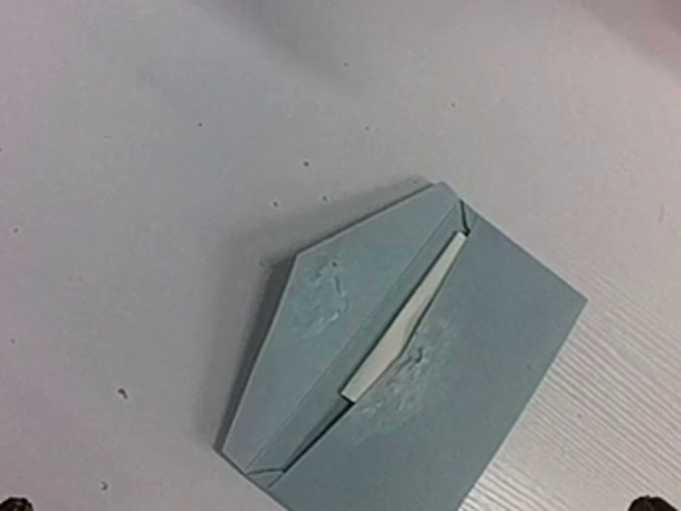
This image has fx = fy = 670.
The z-distance from the camera to the spot at pixel (652, 40) is 20.8 inches.
Comparing how far the spot at pixel (646, 409) and the spot at pixel (563, 56) are from the camera, the farther is the spot at pixel (563, 56).
Measured in 3D, the distance from the envelope located at (460, 405) to the spot at pixel (6, 373) is 10.5 inches.
By my estimate, the envelope located at (460, 405) is 15.4 inches from the camera.
Of the two, the spot at pixel (6, 373) and the spot at pixel (458, 332), the farther is the spot at pixel (458, 332).
